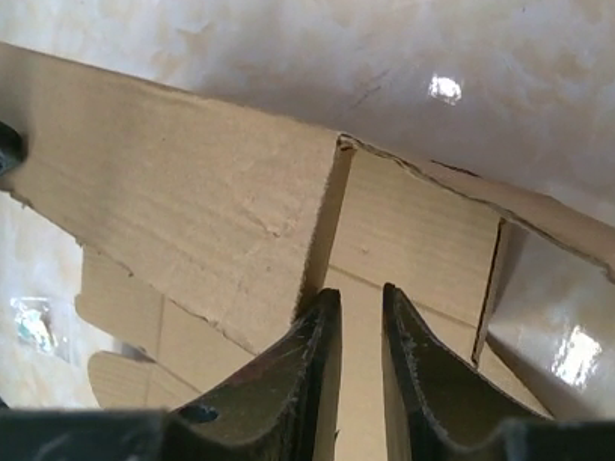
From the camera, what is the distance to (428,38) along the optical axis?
201 millimetres

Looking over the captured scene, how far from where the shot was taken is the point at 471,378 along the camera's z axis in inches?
3.46

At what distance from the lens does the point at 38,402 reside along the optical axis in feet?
1.410

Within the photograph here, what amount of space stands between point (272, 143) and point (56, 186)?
86 mm

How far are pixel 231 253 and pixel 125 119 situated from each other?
5.3 cm

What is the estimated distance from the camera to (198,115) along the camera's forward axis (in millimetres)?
138

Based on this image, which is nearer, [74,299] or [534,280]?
[534,280]

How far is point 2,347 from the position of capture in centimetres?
46.0

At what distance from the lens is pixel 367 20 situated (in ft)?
0.711

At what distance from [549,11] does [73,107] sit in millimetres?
144

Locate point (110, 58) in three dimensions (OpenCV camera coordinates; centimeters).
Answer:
(-10.5, -9.3, 33.0)

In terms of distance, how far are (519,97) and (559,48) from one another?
0.019m

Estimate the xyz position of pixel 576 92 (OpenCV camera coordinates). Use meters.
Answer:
(0.081, -0.042, 0.169)

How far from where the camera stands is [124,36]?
1.048 feet

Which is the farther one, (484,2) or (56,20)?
(56,20)

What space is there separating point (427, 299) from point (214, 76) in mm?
152

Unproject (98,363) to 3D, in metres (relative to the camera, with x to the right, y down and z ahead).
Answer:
(-0.119, 0.077, 0.356)

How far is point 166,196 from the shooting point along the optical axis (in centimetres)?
14.1

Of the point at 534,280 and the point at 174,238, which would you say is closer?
the point at 174,238

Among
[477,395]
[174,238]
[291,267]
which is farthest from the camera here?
[174,238]

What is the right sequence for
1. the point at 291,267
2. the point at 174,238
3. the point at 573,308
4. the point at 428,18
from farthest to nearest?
1. the point at 428,18
2. the point at 573,308
3. the point at 174,238
4. the point at 291,267

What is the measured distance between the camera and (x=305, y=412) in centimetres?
7.7

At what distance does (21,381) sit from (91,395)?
9.3 centimetres
